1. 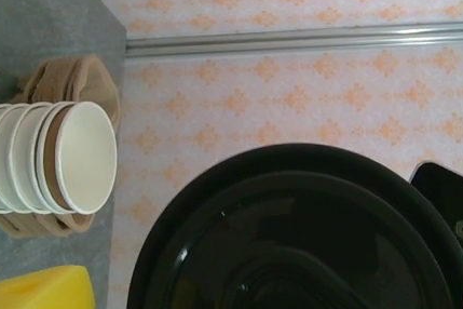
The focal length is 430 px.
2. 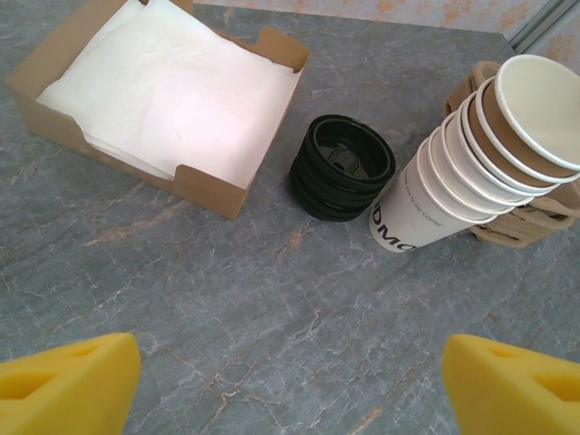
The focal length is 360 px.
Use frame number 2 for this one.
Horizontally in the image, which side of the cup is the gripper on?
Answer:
left
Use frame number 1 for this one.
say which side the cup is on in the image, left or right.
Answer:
left
